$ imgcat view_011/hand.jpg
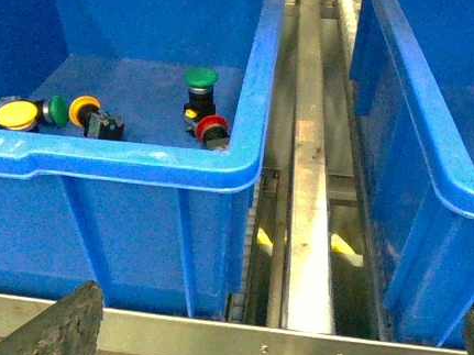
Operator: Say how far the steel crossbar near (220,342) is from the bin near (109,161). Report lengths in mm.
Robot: 162
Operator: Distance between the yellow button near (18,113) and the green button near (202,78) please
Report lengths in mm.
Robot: 214
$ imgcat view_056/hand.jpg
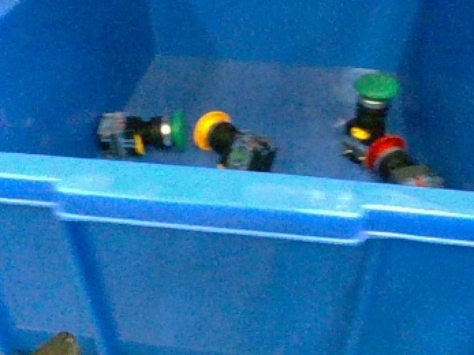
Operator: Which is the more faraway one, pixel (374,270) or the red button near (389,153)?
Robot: red button near (389,153)
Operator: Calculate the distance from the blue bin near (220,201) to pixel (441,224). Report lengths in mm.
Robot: 83
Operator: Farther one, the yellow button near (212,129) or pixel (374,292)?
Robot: yellow button near (212,129)
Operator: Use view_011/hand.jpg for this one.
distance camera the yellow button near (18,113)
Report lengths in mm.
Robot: 493
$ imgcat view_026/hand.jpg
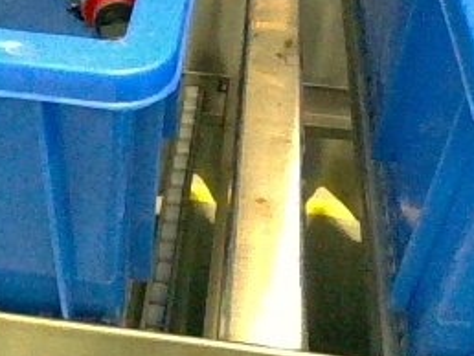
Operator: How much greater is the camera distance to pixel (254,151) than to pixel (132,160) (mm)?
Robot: 109
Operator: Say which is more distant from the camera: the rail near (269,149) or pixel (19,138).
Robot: rail near (269,149)
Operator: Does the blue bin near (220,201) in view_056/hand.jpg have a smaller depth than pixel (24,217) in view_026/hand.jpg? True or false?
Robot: True.
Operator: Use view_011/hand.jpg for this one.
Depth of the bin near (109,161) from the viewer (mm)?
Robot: 227
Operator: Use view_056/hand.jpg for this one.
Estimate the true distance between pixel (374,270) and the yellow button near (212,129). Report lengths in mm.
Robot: 310
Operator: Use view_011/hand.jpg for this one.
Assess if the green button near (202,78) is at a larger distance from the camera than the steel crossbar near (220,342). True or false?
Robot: True.
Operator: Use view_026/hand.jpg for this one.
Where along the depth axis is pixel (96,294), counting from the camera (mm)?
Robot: 328
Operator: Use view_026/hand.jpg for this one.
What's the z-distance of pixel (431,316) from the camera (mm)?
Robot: 319
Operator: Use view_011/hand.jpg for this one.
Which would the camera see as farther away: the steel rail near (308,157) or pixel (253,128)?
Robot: steel rail near (308,157)
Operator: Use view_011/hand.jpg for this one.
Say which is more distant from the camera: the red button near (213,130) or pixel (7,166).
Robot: red button near (213,130)
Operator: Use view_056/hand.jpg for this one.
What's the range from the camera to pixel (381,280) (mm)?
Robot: 237
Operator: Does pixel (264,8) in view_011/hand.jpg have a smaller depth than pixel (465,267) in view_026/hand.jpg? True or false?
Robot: False.
